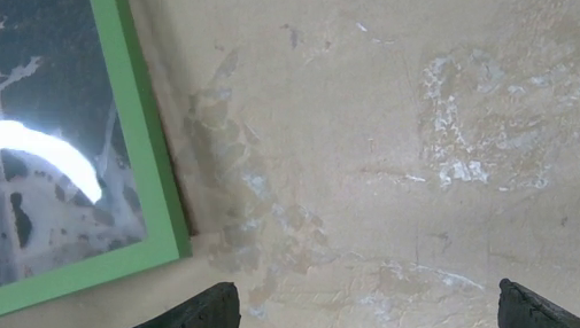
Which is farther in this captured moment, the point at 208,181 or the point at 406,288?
the point at 208,181

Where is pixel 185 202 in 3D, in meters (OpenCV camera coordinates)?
(-0.085, 0.033, 0.433)

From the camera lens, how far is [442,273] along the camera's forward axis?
28.7cm

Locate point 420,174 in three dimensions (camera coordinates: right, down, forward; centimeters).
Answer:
(7.9, 0.6, 29.3)

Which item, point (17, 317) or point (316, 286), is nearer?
point (316, 286)

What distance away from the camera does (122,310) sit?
1.672ft

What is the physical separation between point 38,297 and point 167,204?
13.5cm

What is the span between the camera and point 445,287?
0.942ft

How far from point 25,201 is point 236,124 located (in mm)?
202

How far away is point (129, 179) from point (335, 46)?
0.657 ft

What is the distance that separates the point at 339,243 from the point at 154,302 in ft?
0.733

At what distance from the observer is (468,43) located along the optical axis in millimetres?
269

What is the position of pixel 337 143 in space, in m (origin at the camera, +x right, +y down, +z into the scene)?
(0.032, -0.013, 0.330)

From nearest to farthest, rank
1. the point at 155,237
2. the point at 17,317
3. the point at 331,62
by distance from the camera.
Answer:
1. the point at 331,62
2. the point at 155,237
3. the point at 17,317

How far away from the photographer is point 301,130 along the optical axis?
349 millimetres

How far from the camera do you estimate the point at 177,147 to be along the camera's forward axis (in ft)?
1.423

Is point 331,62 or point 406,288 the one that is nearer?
point 406,288

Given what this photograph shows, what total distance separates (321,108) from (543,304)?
0.797 feet

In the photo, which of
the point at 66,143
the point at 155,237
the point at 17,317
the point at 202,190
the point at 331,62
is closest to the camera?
the point at 331,62

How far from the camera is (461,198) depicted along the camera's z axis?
10.91 inches

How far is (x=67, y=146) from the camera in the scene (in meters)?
0.446

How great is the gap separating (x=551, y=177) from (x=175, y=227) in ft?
0.878

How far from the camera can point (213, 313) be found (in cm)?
12.4
